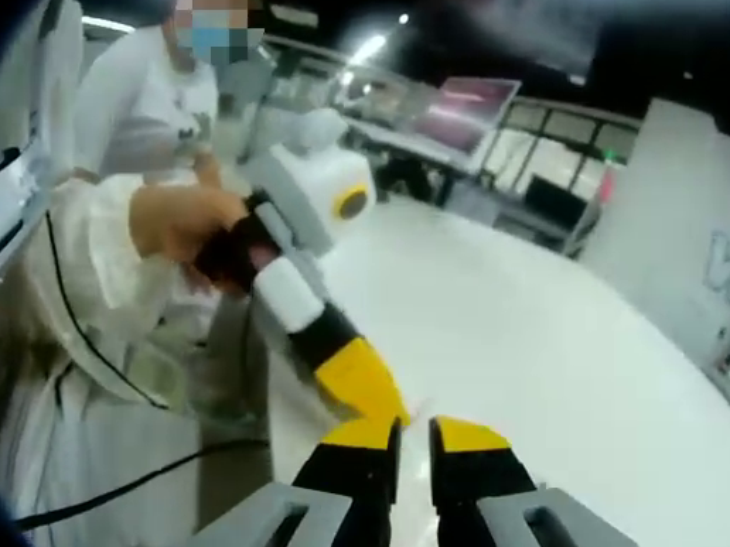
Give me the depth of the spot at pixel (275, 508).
Depth: 2.0 in.
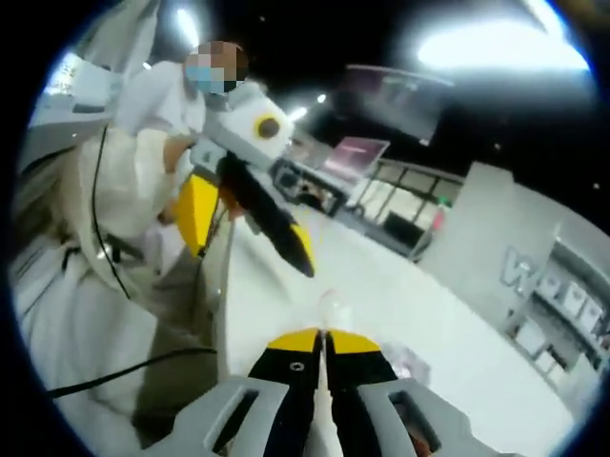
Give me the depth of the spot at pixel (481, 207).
Depth: 84.3 in.
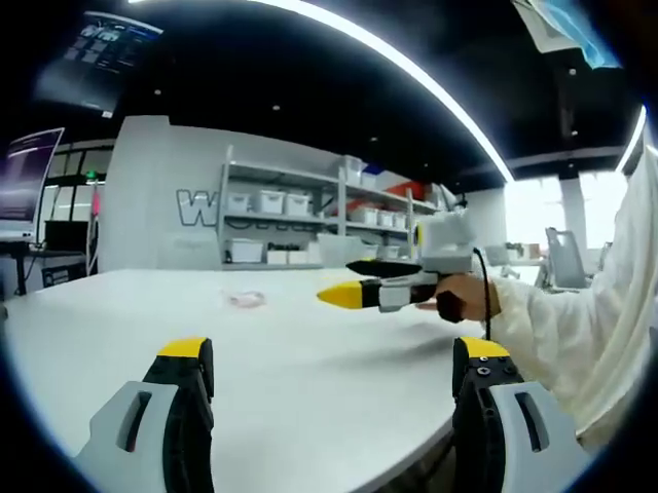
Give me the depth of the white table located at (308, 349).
Depth: 9.8 in.
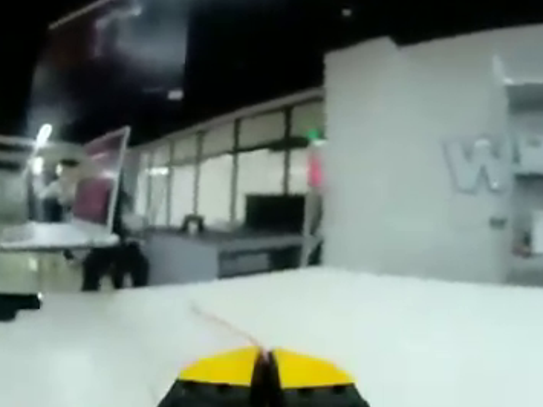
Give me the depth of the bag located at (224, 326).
Depth: 21.7 in.
